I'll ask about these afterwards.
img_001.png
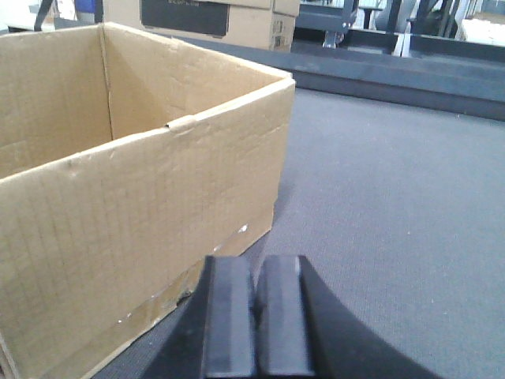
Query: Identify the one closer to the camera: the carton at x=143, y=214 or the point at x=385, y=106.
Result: The carton at x=143, y=214.
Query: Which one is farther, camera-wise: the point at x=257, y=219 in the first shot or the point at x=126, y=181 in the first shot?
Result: The point at x=257, y=219 in the first shot.
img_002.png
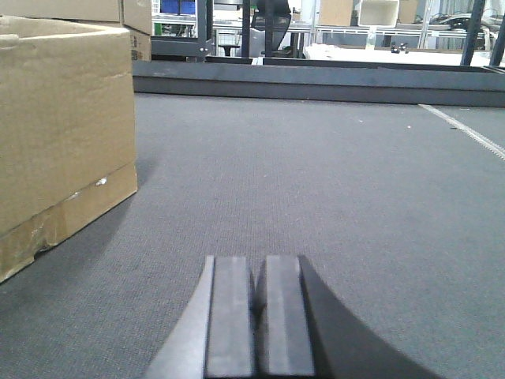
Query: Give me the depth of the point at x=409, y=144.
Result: 68.7 cm.
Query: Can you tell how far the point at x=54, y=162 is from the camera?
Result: 34.9 cm.
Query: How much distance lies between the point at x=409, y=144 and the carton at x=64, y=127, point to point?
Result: 55.4 cm.
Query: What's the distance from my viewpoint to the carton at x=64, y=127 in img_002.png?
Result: 35.3 cm.
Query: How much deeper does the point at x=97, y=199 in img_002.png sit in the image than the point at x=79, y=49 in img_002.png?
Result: 6.1 cm.
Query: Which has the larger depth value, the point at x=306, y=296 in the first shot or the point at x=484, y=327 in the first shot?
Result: The point at x=484, y=327 in the first shot.
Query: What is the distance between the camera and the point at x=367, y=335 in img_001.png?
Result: 7.7 cm.
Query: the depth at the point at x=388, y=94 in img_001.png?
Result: 97.5 cm.
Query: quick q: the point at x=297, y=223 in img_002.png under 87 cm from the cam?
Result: Yes.
